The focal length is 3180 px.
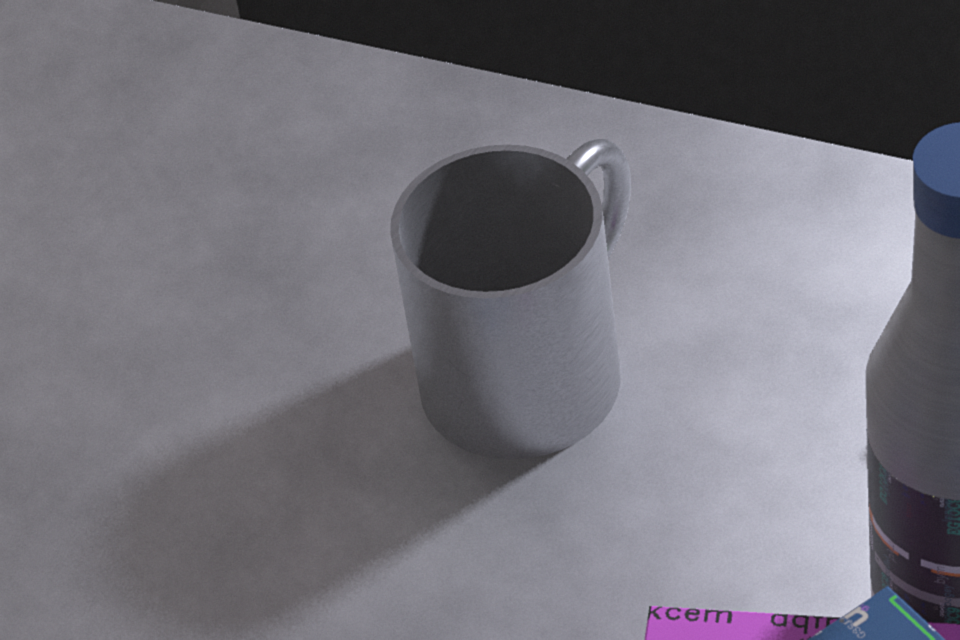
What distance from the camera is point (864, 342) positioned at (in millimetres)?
1164

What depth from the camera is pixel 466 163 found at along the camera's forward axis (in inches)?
44.55

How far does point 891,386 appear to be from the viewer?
0.953 meters

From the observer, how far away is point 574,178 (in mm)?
1120

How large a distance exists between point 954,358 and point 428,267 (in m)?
0.271

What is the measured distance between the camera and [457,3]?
172.8 centimetres

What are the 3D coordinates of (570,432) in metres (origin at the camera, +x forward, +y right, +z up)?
(1.141, 0.032, -0.040)

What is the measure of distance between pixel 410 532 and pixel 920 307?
10.23 inches

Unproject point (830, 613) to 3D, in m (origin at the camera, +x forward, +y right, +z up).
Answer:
(1.084, 0.119, -0.100)

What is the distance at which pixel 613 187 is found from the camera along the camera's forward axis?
3.828ft

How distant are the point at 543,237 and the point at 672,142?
0.356ft

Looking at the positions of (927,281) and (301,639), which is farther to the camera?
(301,639)

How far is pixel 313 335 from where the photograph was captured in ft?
3.924

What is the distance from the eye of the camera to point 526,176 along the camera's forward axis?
1137mm

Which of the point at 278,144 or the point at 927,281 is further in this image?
the point at 278,144

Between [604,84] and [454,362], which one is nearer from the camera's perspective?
[454,362]

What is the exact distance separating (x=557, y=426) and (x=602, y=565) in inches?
2.24
